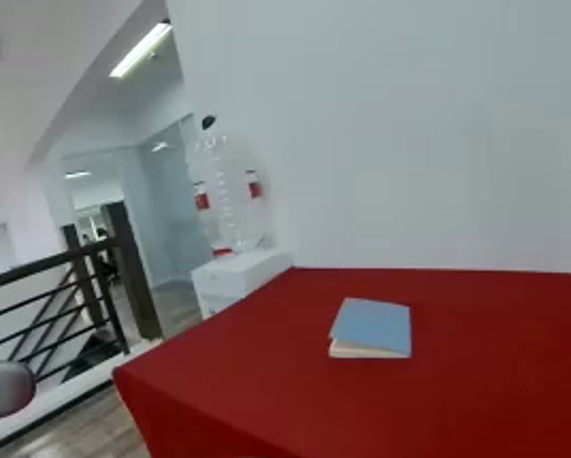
Q1. Check which of the point at column 327, row 116 and the point at column 486, row 216 is farther from the camera.
A1. I'd go with the point at column 327, row 116.

Q2. Point to a notebook.
A2. column 373, row 329

Q3. Farther one, the point at column 186, row 45 or the point at column 165, row 71?
A3. The more distant is the point at column 165, row 71.

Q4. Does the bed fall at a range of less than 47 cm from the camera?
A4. The camera can't see the bed from here.

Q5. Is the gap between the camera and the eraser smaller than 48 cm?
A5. I'd need a view that shows the eraser, and this one doesn't.

